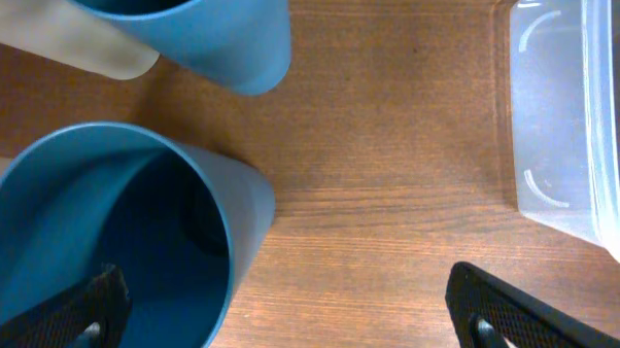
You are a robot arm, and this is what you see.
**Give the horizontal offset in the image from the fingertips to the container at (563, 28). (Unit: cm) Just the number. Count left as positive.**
-14.8

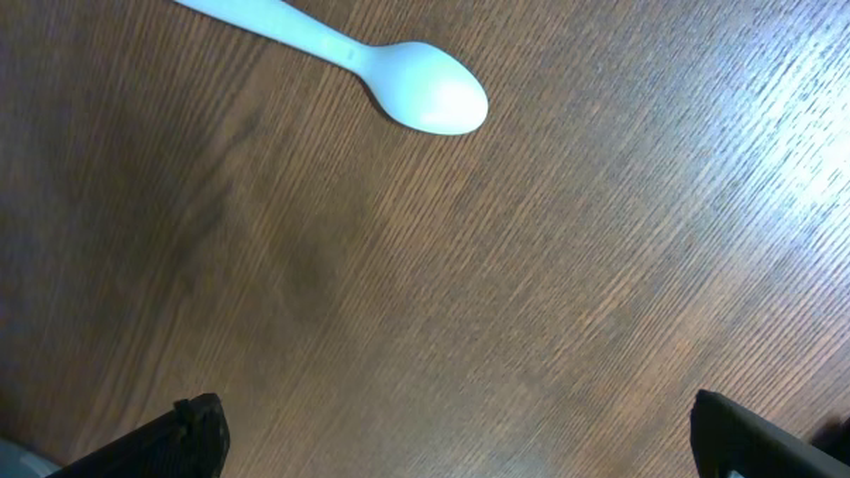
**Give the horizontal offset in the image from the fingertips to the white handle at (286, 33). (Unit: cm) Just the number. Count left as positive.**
7.0

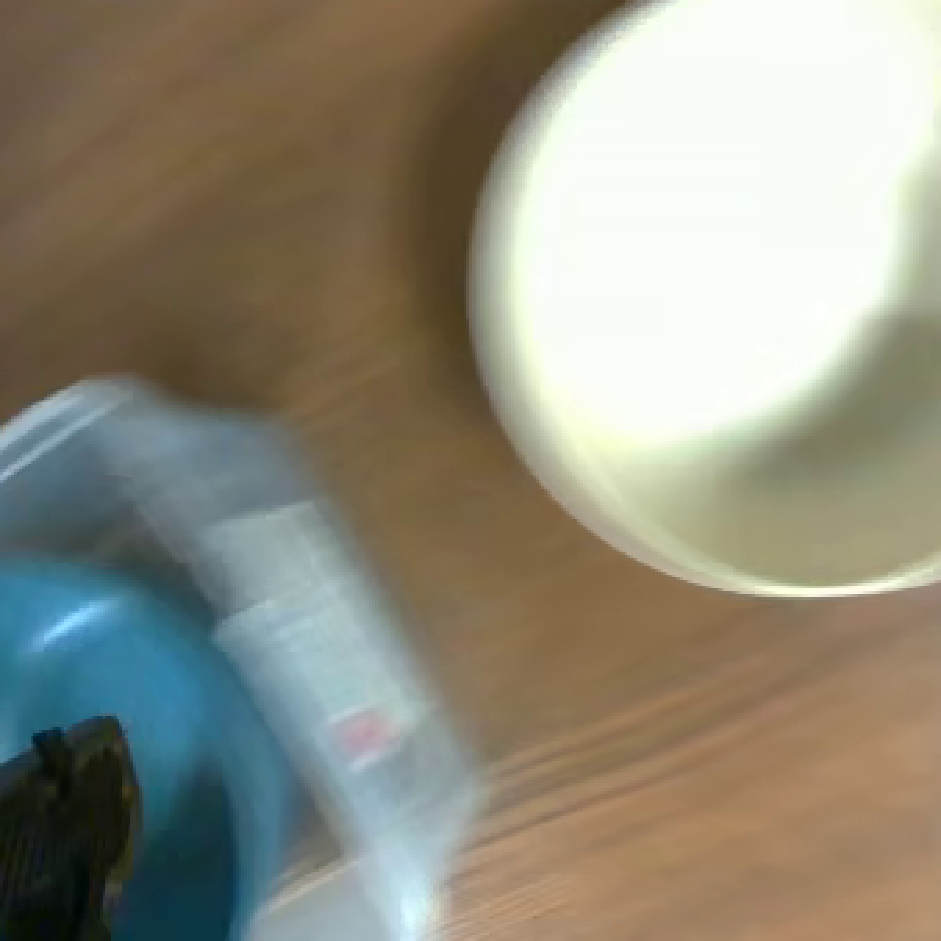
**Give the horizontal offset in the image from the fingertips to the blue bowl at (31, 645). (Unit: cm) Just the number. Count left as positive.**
20.4

